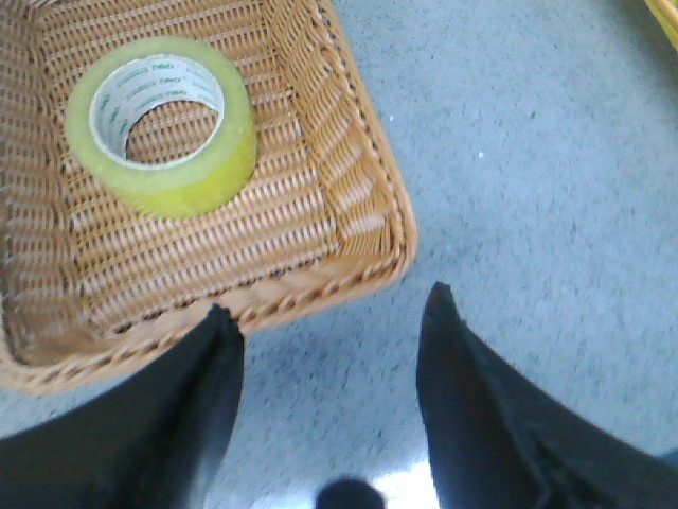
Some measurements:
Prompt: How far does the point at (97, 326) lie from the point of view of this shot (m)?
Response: 0.327 meters or so.

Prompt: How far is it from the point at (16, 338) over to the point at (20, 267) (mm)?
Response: Approximately 47 millimeters.

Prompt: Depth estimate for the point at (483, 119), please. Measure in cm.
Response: That's 39.4 centimeters.

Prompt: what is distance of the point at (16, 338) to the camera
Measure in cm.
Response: Maybe 27.7 centimeters.

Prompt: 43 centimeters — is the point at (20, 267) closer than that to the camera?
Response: Yes.

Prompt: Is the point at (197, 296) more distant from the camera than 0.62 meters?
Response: No.

